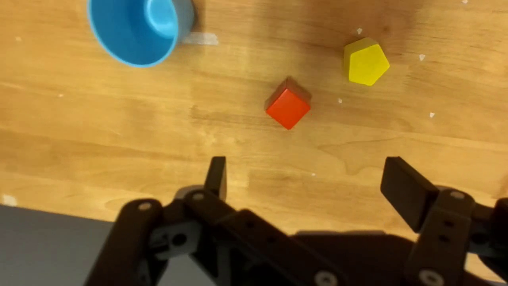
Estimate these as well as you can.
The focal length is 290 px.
How much jaw opening does the red block at (288, 107) require?
Answer:
About 4.2 cm.
